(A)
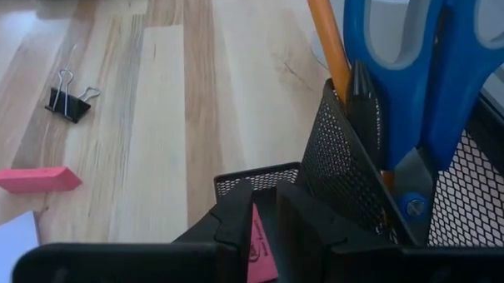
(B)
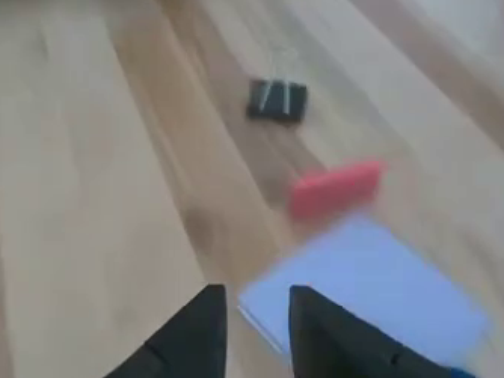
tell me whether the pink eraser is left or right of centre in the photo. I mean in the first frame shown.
left
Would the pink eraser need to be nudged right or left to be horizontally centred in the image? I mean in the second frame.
left
